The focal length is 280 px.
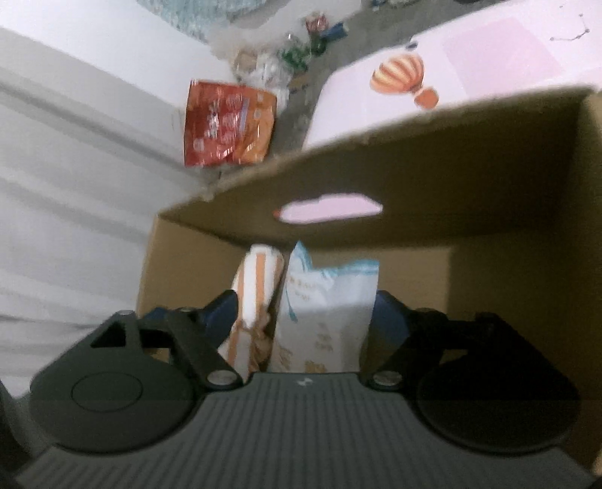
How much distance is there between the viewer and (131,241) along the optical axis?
1166mm

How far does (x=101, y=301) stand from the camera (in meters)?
1.034

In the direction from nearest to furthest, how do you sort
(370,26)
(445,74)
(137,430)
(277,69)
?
(137,430) → (445,74) → (370,26) → (277,69)

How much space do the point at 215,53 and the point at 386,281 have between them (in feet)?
5.250

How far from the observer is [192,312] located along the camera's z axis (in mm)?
90

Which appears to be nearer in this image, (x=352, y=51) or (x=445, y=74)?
(x=445, y=74)

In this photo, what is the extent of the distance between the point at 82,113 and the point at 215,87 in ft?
2.256

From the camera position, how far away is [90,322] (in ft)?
3.295

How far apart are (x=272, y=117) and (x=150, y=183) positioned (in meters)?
0.692

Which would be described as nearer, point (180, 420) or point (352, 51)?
point (180, 420)

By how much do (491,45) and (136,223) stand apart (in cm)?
143.4

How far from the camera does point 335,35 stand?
1110 millimetres

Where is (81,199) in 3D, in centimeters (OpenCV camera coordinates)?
(-105.2, -14.7, 99.7)

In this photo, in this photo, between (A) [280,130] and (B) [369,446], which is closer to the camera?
(B) [369,446]

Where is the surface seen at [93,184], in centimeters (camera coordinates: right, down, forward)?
(-101.0, -22.4, 104.4)

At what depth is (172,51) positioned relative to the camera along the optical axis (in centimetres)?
107.0

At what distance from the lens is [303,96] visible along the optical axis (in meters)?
1.139

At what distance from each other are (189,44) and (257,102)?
0.573 metres

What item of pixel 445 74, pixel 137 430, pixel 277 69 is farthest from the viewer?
pixel 277 69

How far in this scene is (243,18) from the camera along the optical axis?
1.119 m

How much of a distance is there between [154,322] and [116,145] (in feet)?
4.763

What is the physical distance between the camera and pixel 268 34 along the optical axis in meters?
1.226

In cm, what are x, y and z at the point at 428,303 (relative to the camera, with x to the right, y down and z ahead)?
(9.5, 5.6, 19.8)
